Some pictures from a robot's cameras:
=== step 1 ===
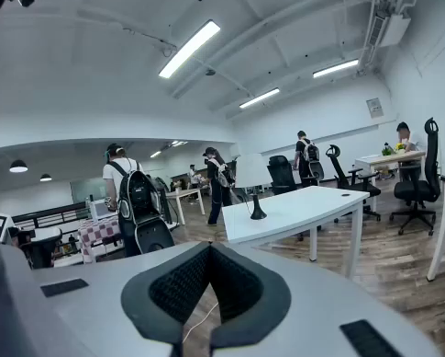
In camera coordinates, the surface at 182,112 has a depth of 12ft.
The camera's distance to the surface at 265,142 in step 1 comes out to 17ft.
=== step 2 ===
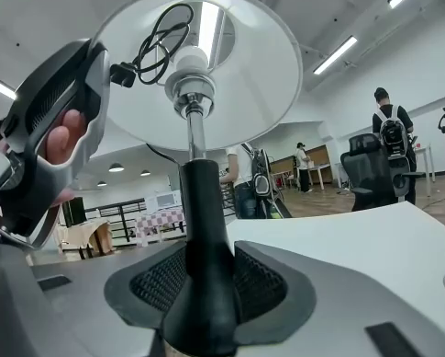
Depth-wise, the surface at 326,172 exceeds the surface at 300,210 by 5ft.
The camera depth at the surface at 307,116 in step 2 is 13ft.
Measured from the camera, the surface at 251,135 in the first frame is 18ft away.
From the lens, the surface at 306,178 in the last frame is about 16ft away.
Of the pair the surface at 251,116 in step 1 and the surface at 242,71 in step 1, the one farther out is the surface at 251,116 in step 1.
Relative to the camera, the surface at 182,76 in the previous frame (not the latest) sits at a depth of 10ft.
